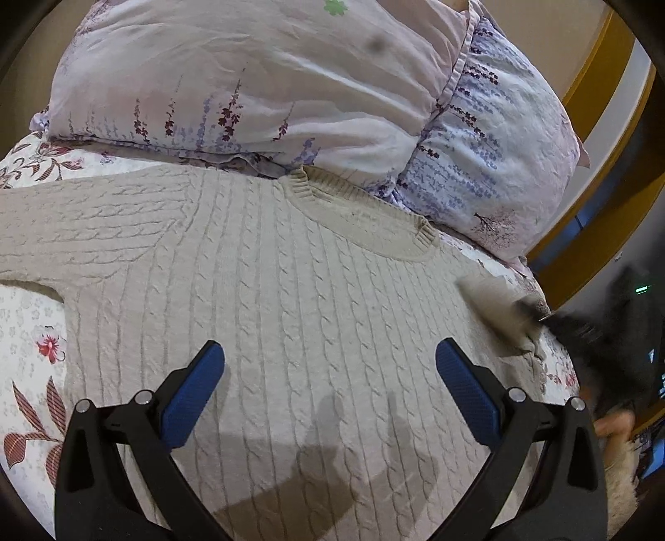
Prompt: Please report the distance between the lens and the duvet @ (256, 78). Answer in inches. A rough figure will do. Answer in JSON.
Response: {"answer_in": 7}

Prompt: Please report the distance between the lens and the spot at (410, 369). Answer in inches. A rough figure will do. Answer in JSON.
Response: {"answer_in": 7}

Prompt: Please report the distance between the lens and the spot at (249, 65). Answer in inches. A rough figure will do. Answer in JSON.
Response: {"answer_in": 7}

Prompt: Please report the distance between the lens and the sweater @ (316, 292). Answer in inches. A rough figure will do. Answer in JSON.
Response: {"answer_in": 8}

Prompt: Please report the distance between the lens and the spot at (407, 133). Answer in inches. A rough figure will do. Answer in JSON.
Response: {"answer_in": 12}

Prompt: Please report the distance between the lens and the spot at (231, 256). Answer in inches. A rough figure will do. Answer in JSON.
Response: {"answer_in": 7}

